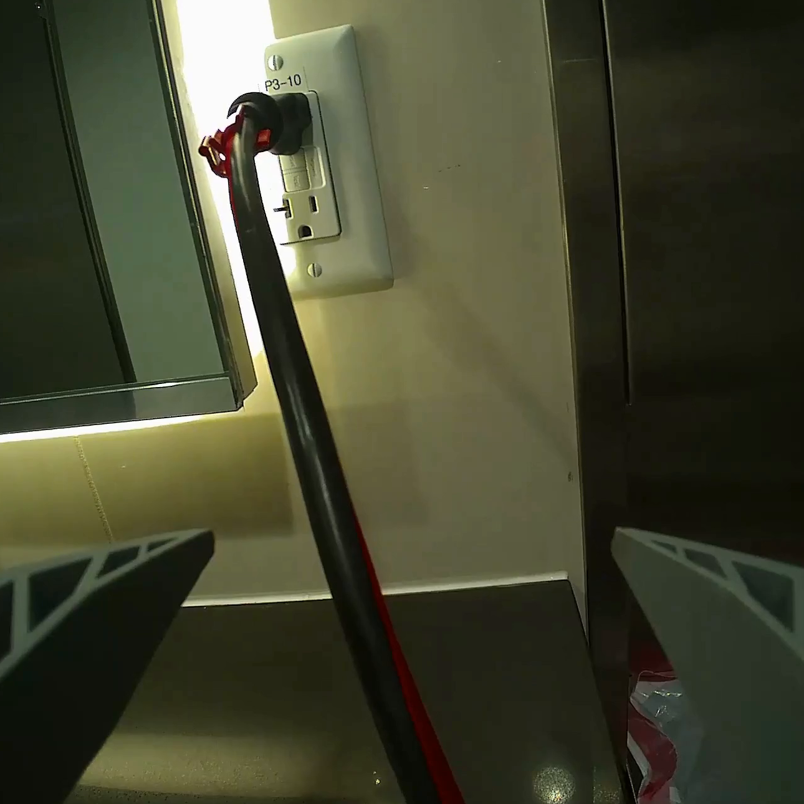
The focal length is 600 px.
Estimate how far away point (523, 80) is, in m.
0.27
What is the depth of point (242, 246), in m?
0.17
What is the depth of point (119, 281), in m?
0.25
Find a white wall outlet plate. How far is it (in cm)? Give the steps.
Position in the image: (315, 65)
Endpoints: (296, 36), (337, 294)
Size in pixels = √((337 − 296)² + (294 − 36)²) = 261 px
Physical size ≈ 12.1 cm
Depth = focal length × physical size / size in pixels = 600 × 12.1 / 261 = 27.8 cm
